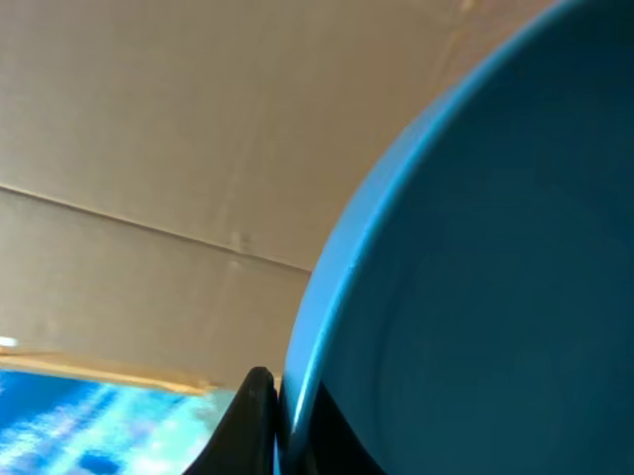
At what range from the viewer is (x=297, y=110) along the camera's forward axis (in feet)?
1.81

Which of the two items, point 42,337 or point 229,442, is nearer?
point 229,442

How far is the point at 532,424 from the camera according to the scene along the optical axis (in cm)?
13.7

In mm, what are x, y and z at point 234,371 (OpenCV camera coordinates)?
(-126, 203, 642)

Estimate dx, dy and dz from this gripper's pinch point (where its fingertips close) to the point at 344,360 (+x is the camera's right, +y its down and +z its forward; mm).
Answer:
(15, -5, 6)

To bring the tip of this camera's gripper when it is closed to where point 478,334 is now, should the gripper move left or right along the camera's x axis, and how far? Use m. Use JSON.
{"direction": "right", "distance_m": 0.053}

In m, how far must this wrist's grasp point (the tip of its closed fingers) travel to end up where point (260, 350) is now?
0.57

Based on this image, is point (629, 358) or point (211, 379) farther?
point (211, 379)

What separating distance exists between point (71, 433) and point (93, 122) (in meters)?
0.44

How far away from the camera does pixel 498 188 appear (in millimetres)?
107

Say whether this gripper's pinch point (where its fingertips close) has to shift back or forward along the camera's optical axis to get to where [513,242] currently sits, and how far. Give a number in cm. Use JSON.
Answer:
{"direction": "forward", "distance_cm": 2.1}

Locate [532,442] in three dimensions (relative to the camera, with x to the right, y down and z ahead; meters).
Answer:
(0.067, 0.065, 0.139)

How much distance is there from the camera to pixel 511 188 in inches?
4.27

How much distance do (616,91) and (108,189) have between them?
19.96 inches

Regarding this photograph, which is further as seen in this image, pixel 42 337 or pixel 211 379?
pixel 211 379

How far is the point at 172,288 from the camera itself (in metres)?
0.56

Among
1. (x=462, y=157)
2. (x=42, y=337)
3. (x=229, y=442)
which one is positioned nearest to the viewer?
(x=229, y=442)

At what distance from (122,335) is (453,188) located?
56.5cm

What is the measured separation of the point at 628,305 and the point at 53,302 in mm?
573

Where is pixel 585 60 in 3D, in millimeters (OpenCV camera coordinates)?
(58, -38, 96)

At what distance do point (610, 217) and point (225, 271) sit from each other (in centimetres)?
50.8

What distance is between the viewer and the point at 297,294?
0.64 metres

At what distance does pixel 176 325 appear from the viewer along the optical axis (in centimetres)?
58.4

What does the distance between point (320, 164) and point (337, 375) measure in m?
0.50

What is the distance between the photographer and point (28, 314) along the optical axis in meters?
0.51

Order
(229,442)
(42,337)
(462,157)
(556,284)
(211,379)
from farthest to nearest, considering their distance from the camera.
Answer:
(211,379)
(42,337)
(556,284)
(462,157)
(229,442)

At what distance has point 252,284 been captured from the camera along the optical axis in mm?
606
